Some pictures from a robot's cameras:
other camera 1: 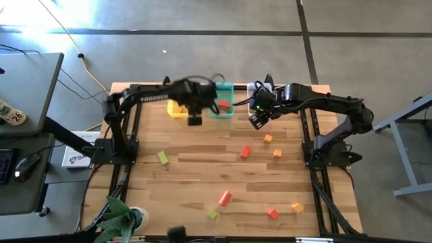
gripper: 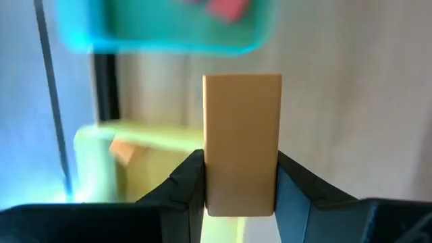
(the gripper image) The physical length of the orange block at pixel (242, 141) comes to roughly 5.7 cm.
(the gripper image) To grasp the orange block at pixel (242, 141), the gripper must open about 2.8 cm.
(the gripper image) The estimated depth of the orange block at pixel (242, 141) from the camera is 8.4 cm.
